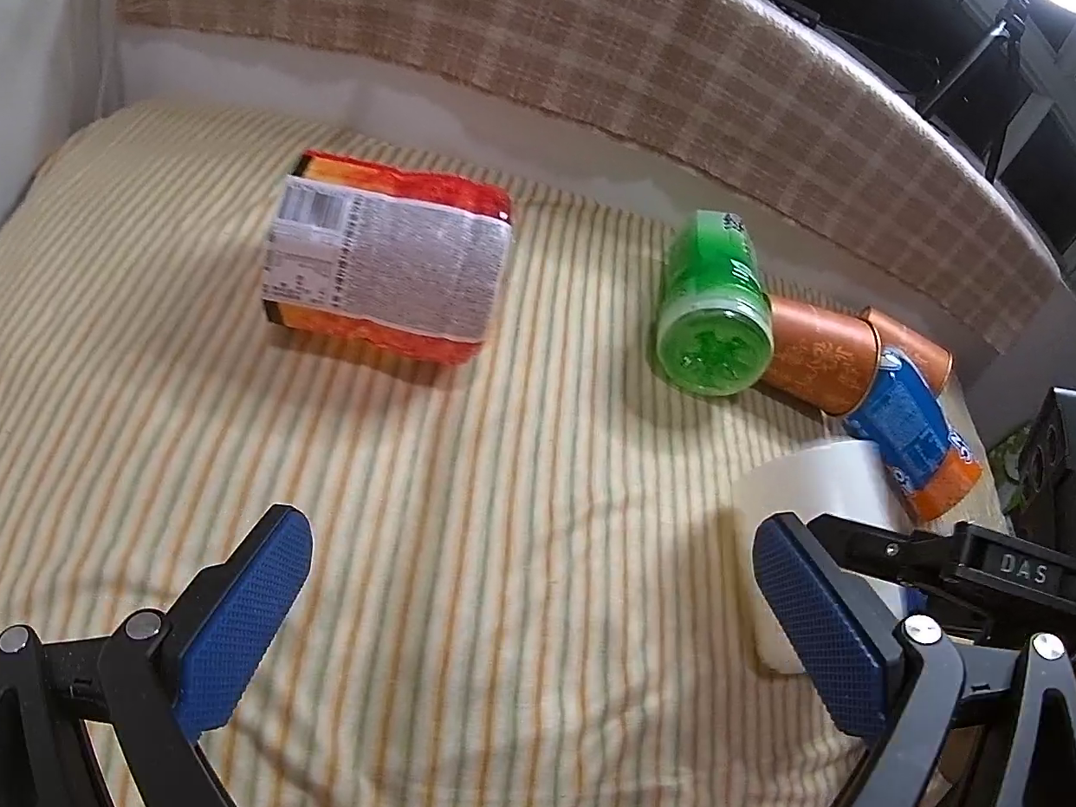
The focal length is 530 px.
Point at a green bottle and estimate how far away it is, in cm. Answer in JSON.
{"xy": [713, 318], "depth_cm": 26.3}
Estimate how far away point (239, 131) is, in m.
0.31
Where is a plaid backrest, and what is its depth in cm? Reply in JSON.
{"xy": [613, 32], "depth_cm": 28.3}
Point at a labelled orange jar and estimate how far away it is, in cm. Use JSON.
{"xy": [388, 270], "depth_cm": 19.5}
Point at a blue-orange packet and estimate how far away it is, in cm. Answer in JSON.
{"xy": [917, 435], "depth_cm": 29.1}
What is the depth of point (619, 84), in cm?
31.1
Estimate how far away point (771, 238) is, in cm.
39.6
